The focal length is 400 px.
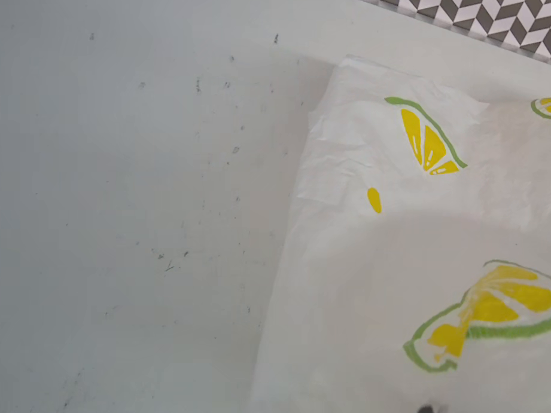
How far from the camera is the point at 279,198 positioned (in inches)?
13.63

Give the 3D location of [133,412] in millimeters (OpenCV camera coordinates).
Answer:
(-76, 113, 283)

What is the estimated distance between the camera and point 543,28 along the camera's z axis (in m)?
0.436

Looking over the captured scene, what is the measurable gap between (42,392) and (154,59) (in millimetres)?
252

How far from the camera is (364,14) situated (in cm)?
45.2

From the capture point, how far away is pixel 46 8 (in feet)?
1.418

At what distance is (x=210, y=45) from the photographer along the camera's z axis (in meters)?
0.422

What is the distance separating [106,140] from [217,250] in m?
0.121

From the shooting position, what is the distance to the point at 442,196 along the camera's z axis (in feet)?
1.003

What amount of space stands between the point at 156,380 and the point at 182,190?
0.125m

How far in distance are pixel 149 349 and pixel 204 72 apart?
226mm

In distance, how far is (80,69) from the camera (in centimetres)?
39.8

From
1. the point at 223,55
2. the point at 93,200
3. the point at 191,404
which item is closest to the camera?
the point at 191,404

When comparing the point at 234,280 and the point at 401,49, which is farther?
the point at 401,49

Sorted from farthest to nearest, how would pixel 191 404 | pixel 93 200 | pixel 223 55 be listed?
pixel 223 55 > pixel 93 200 > pixel 191 404

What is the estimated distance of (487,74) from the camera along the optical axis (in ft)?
1.382

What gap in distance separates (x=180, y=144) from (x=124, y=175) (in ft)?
0.147

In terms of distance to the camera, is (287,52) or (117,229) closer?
(117,229)

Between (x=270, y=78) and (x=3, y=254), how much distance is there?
22.7cm

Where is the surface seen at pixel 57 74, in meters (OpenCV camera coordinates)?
(-0.163, -0.101, 0.395)

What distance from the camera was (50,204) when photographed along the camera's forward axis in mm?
342

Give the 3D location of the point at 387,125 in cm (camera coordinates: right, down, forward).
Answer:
(9.5, -6.4, 32.9)

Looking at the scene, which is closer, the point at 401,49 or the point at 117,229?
the point at 117,229
